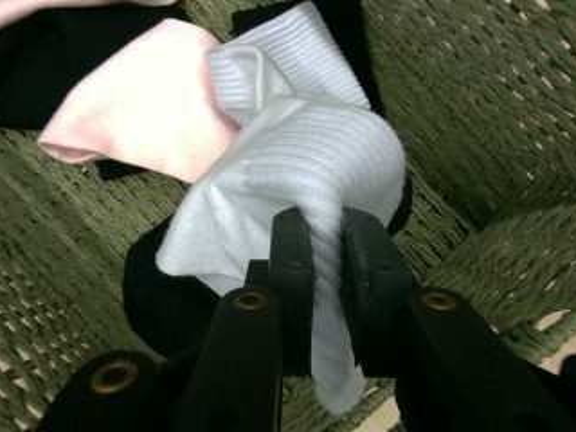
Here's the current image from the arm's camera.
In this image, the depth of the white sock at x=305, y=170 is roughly 110 millimeters.
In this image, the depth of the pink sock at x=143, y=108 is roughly 201 millimeters.
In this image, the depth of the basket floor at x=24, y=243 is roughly 238 millimeters.
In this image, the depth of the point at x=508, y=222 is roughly 205 millimeters.
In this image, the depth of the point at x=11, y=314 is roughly 197 millimeters.
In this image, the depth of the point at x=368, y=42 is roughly 227 millimeters.
